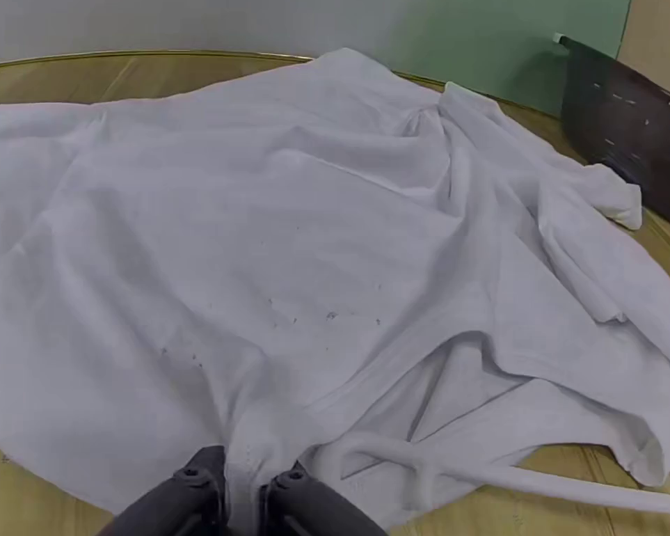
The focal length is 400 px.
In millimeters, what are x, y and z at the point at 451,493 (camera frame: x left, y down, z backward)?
(-45, 77, -122)

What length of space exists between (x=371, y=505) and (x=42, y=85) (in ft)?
1.62

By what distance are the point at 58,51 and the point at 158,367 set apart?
54.7 cm

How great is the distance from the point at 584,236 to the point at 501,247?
0.239 ft

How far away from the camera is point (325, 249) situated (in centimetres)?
19.3

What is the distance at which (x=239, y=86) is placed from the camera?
1.181 ft

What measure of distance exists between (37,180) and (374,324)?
19.6 cm

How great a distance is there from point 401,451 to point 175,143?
0.713 feet

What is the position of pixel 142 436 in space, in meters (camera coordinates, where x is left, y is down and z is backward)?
(0.060, 0.055, -0.109)

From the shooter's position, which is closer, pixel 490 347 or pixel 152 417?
pixel 152 417

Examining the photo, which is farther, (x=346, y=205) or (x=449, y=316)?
(x=346, y=205)

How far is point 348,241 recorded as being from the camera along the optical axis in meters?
0.20

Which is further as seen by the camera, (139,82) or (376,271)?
(139,82)

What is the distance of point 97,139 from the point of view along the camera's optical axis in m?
0.21

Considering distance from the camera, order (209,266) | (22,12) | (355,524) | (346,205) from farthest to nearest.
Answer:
1. (22,12)
2. (346,205)
3. (209,266)
4. (355,524)

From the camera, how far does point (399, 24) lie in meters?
0.52

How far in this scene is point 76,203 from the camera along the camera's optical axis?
17.1 cm

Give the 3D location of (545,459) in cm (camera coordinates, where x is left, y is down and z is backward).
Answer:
(-9.4, 7.8, -14.4)

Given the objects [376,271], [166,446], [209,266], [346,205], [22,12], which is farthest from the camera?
[22,12]

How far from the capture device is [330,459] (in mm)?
119

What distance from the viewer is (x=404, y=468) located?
12.5 centimetres

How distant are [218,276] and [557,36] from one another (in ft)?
2.42

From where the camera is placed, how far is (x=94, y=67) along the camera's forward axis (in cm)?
39.4
